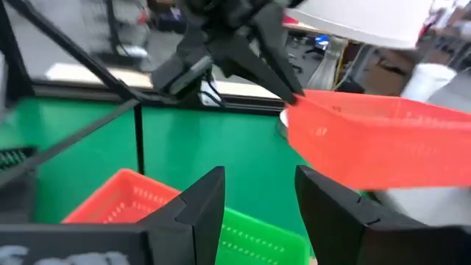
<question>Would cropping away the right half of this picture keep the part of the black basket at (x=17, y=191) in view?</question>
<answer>yes</answer>
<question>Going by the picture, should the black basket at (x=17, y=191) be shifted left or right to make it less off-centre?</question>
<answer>right</answer>
